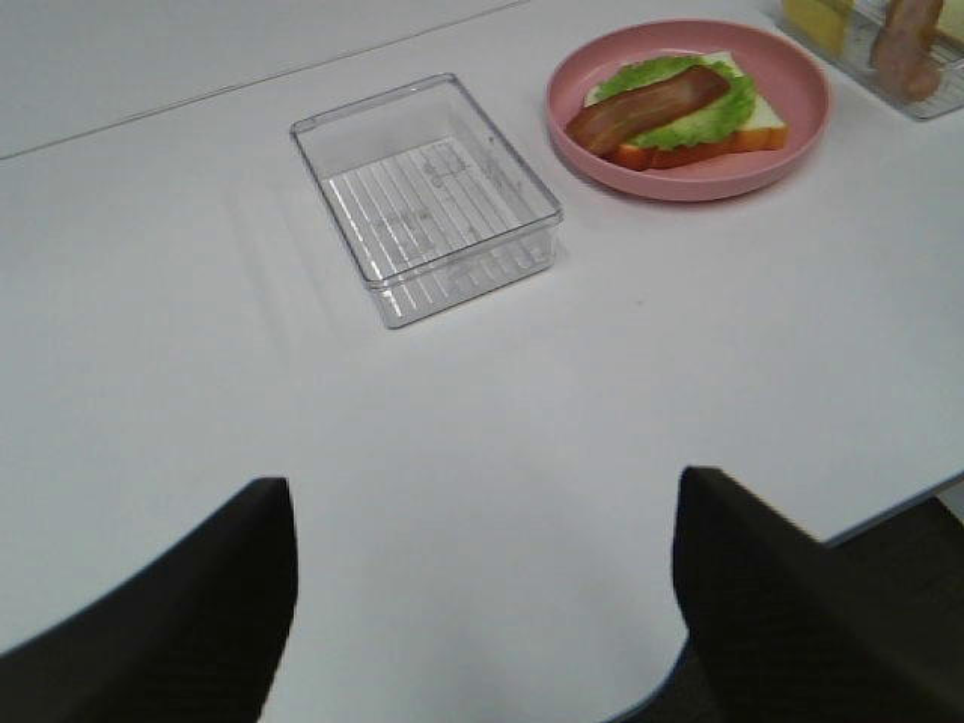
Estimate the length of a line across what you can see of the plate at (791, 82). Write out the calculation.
Physical size ≈ 20.4 cm
Edges: (547, 110), (829, 110)
Size in the image = 829 − 547 = 282 px
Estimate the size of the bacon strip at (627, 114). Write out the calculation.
Physical size ≈ 11.9 cm
Edges: (574, 140), (716, 73)
Size in the image = √((716 − 574)² + (140 − 73)²) = 157 px
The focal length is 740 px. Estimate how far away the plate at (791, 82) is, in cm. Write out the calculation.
Distance = focal length × physical size ÷ size in the image = 740 × 20.4 ÷ 282 = 53.5 cm
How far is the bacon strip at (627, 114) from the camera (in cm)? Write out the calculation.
Distance = focal length × physical size ÷ size in the image = 740 × 11.9 ÷ 157 = 56.1 cm
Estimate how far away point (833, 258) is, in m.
0.48
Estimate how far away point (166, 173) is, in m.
0.60
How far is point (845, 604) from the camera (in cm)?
7.8
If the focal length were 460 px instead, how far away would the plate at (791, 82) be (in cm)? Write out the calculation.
Distance = focal length × physical size ÷ size in the image = 460 × 20.4 ÷ 282 = 33.3 cm
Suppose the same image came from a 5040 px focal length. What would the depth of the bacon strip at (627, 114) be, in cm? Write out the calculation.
Distance = focal length × physical size ÷ size in the image = 5040 × 11.9 ÷ 157 = 382.0 cm
